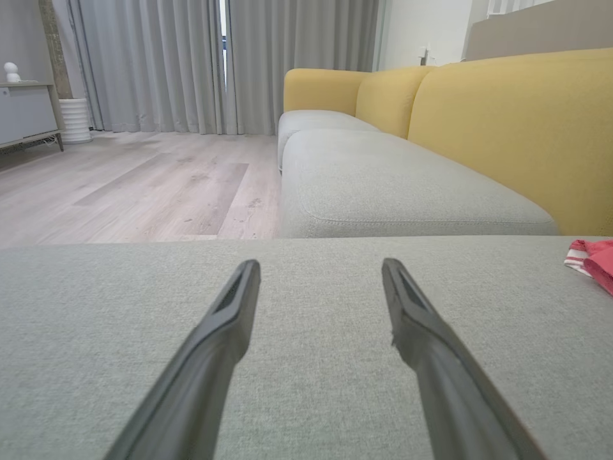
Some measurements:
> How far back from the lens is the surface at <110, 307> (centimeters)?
24.9
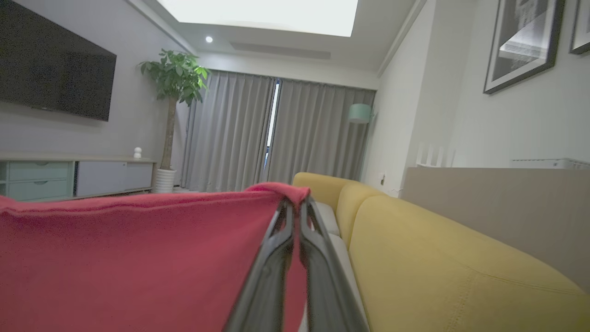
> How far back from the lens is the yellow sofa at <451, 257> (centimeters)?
46.7
